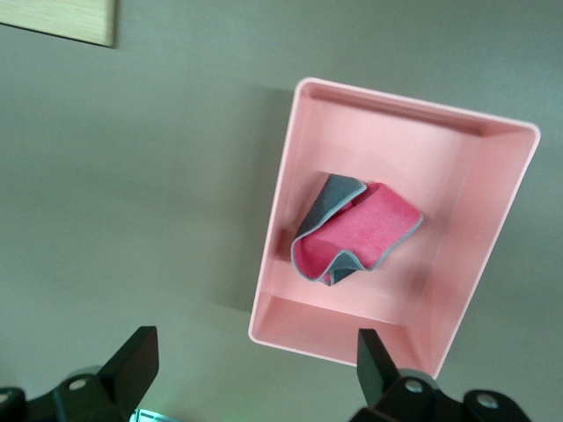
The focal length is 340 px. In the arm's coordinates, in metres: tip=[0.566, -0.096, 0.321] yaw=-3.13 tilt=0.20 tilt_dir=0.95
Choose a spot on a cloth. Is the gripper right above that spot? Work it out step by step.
Cloth: at (352, 230)
Going straight down, the gripper lands at: (300, 192)
Offset right in the picture ≈ 0.070 m
Offset up in the picture ≈ -0.043 m
Picture right, in the arm's axes = (cos(yaw), sin(yaw)) = (cos(-3.13), sin(-3.13)) = (-1.000, -0.012)
Picture up, in the arm's axes = (-sin(yaw), cos(yaw)) = (0.012, -1.000)
Move = offset right × picture right + offset up × picture up = 0.070 × (-1.000, -0.012) + (-0.043) × (0.012, -1.000) = (-0.071, 0.042) m
Goal = tip + move = (0.566, -0.096) + (-0.071, 0.042) = (0.495, -0.054) m
Distance to move = √((-0.071)² + 0.042²) = 0.082 m
Lined up (within 0.02 m)? 0.082 ≥ 0.02, so no
